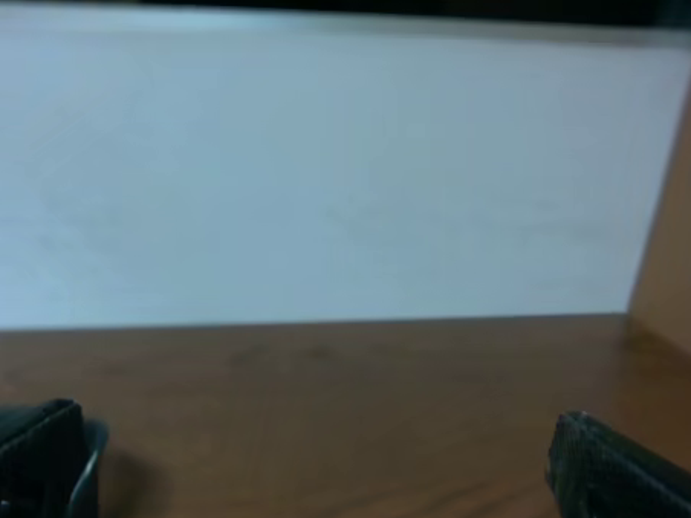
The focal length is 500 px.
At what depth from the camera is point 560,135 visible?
0.633 m

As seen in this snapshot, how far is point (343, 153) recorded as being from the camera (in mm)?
591

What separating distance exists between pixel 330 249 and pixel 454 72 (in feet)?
0.835

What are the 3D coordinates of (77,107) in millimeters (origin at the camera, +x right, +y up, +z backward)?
(-293, 165, -522)

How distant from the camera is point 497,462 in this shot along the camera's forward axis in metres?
0.424

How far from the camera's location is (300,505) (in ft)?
1.198

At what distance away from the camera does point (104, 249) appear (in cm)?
57.9

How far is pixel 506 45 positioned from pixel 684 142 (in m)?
0.271

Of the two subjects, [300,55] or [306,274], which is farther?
[306,274]

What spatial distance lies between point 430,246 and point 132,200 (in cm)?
37.3

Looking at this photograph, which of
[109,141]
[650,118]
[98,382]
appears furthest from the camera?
[650,118]

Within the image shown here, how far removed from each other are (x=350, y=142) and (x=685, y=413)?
448mm

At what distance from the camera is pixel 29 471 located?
0.249ft

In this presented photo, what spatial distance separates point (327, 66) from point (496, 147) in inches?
9.01

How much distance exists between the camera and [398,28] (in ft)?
1.828

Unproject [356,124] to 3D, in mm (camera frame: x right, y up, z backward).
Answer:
(13, 157, -583)

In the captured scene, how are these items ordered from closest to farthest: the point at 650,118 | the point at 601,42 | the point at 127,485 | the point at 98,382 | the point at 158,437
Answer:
the point at 127,485 → the point at 158,437 → the point at 98,382 → the point at 601,42 → the point at 650,118

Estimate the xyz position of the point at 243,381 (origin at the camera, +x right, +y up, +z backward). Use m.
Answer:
(-0.107, -0.129, -0.516)

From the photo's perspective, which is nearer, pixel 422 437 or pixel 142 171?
pixel 422 437

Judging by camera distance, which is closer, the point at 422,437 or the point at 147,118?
the point at 422,437

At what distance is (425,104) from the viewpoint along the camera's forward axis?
0.591 metres

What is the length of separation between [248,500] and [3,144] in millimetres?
459

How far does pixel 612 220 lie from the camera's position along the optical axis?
68.5cm
